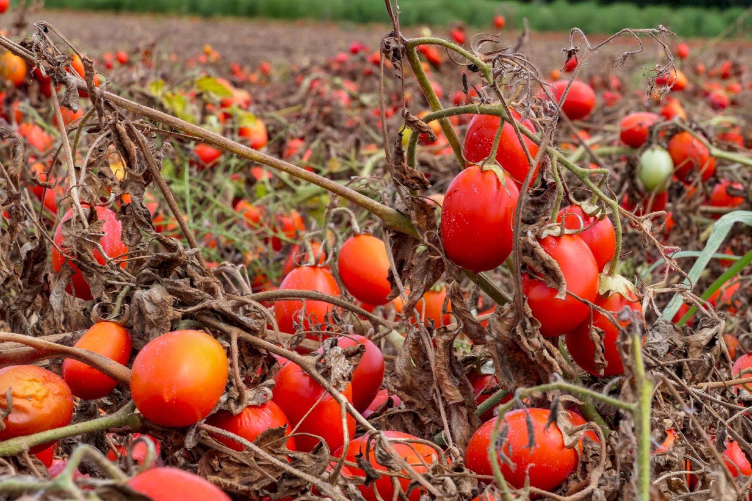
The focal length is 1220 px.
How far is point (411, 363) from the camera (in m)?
0.81
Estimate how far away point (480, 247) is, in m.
0.77
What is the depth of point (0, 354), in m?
0.77
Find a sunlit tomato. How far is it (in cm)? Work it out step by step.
Position in the image: (519, 452)
Opposite edges: (468, 443), (578, 458)
Span in pixels = √((578 - 468)² + (458 - 443)²) = 111 px
Real span ≈ 6.7 cm
Depth = focal length × real span / span in pixels = 1220 × 6.7 / 111 = 73.6 cm
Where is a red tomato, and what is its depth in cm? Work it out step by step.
Position in the image: (478, 220)
Opposite edges: (473, 271), (480, 168)
Span in pixels = √((480 - 473)² + (271 - 168)²) = 103 px
Real span ≈ 6.5 cm
Depth = focal length × real span / span in pixels = 1220 × 6.5 / 103 = 77.0 cm
